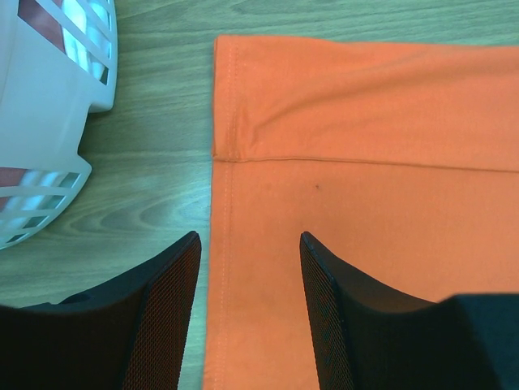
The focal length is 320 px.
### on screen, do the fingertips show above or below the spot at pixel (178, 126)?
Below

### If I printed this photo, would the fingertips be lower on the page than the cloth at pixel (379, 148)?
Yes

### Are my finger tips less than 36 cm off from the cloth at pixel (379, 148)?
Yes

